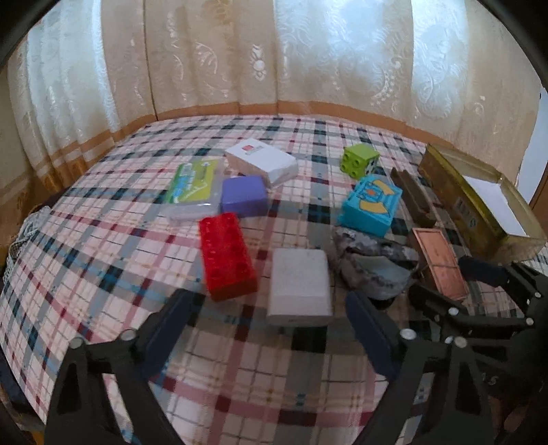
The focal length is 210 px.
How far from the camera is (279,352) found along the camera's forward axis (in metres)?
0.110

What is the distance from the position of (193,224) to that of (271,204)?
7.6cm

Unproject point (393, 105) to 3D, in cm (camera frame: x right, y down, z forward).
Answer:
(25.8, -26.6, 31.3)

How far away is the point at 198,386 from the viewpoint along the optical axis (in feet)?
0.306

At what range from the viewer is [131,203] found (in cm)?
20.8

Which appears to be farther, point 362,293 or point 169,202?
point 169,202

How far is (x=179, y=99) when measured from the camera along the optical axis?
385mm

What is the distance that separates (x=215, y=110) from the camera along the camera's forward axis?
0.404 meters

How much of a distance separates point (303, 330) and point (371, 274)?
5.4 cm

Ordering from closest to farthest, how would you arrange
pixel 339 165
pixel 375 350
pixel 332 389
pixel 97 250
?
pixel 375 350 → pixel 332 389 → pixel 97 250 → pixel 339 165

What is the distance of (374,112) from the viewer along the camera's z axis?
13.50 inches

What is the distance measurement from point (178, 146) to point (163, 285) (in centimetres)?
25.8

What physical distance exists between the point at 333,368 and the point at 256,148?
0.223 meters

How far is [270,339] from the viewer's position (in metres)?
0.116

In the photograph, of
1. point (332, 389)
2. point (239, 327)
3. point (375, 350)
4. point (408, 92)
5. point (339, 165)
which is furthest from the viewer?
point (408, 92)

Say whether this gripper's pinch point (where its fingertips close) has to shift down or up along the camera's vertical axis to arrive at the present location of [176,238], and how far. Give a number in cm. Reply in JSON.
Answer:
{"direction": "up", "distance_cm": 3.1}

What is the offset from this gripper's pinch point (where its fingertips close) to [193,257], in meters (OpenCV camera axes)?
(-0.059, -0.017, 0.028)

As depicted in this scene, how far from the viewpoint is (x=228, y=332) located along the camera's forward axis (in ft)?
0.390

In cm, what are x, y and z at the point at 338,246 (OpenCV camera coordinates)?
(4.8, 0.9, 13.6)

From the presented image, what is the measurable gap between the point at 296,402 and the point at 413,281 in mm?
126

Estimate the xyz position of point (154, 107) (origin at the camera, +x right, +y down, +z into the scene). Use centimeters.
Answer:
(-29.0, -32.3, 40.4)

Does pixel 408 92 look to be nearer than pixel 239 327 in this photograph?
No

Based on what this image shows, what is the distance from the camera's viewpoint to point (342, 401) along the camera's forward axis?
0.085 meters

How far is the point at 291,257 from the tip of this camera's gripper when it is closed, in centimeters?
2.5

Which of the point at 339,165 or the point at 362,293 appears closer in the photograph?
the point at 362,293

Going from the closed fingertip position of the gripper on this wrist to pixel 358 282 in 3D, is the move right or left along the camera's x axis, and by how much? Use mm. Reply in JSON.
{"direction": "right", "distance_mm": 57}

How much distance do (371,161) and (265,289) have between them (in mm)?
191
